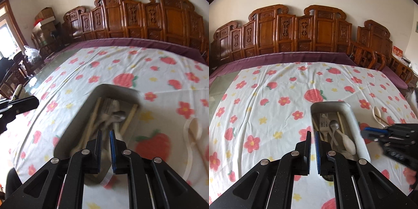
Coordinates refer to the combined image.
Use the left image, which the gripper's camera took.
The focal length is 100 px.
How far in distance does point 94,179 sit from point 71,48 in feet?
4.63

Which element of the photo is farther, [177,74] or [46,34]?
[46,34]

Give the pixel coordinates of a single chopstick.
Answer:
[203,158]

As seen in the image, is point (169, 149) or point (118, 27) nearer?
point (169, 149)

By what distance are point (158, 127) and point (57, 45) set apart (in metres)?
1.83

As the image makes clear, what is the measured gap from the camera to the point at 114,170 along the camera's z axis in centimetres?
6.4

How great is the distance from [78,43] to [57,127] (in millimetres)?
1414

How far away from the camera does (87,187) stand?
0.15 meters

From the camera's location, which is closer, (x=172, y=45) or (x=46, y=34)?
(x=172, y=45)

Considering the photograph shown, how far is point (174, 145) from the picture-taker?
16.0 centimetres

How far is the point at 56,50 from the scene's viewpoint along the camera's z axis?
1343mm

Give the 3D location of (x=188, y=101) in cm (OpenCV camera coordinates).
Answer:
(23.7, -1.1, 20.7)

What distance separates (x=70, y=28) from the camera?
1244 millimetres

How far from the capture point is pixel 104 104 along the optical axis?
0.27m

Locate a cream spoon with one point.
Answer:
[193,127]

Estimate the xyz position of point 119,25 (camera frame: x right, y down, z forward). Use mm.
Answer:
(182, -954, 894)

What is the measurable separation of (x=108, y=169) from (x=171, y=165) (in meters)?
0.13

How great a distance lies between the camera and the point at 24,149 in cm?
24.0

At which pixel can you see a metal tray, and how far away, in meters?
[81,116], 0.222 meters

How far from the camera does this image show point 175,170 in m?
0.13
